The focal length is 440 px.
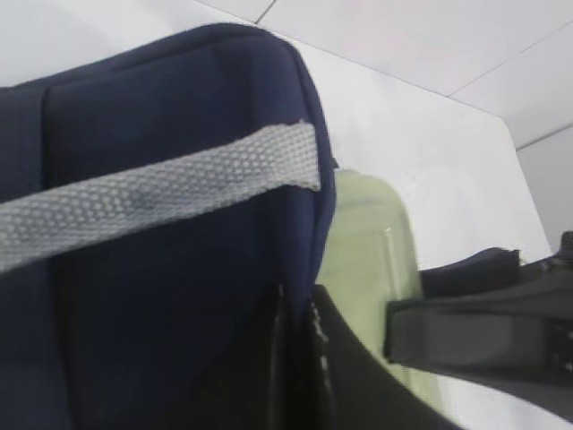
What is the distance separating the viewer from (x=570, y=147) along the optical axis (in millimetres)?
886

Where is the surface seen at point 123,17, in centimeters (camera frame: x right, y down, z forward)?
(-15.7, -17.6, 42.6)

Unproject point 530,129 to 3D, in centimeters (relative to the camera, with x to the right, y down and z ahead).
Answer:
(49.9, -14.5, 90.9)

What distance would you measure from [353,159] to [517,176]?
1.460ft

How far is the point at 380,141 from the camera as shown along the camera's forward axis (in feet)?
2.005

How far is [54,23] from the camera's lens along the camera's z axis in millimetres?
379

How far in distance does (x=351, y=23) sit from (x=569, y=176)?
0.601 meters

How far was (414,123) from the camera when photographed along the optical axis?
679mm

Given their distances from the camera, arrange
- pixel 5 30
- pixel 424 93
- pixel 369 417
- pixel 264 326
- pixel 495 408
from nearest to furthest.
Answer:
1. pixel 369 417
2. pixel 264 326
3. pixel 5 30
4. pixel 495 408
5. pixel 424 93

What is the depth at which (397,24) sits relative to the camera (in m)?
0.566

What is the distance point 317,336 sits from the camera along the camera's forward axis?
8.9 cm

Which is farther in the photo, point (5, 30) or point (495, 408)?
point (495, 408)

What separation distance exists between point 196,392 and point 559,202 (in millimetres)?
980

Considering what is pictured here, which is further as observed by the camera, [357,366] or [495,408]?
[495,408]

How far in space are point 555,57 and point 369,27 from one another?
331mm

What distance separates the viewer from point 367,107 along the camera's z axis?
0.620 meters

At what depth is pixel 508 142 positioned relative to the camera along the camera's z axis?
865mm
